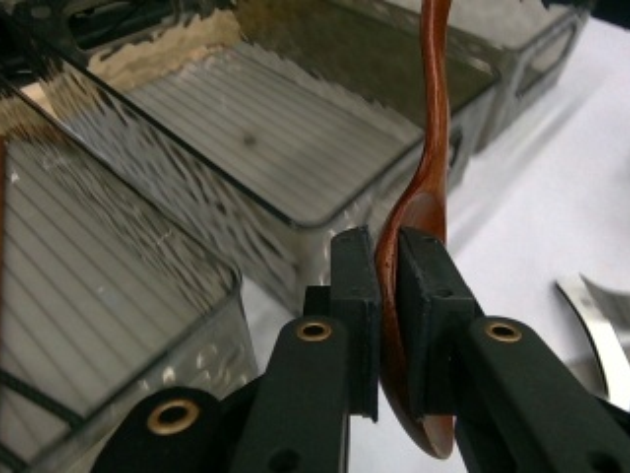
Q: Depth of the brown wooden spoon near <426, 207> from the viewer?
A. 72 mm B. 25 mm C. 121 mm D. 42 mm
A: C
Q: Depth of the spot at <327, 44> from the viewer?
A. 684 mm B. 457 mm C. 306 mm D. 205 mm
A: C
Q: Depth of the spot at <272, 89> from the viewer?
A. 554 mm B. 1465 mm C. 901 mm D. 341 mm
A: D
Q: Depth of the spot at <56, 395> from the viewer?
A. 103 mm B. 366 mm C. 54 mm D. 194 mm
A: D
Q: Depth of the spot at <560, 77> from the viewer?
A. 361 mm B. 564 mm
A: A
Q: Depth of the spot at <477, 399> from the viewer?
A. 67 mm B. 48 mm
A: A
